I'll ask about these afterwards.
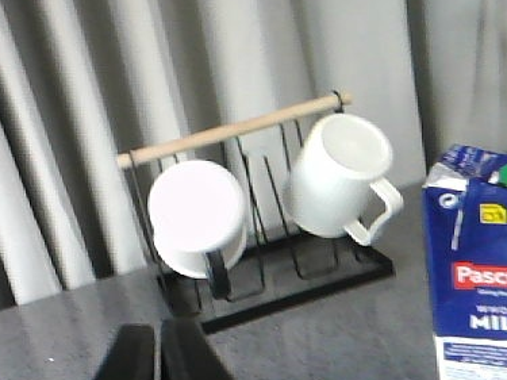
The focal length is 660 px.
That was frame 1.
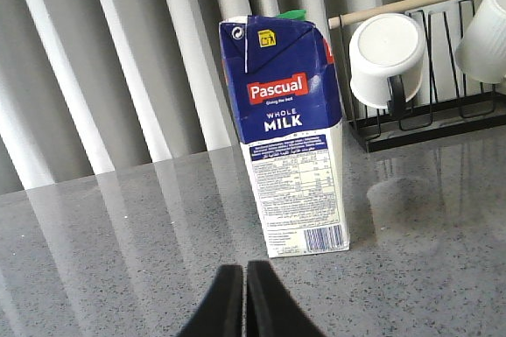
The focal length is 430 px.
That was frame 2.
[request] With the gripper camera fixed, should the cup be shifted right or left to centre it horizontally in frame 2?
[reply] Left
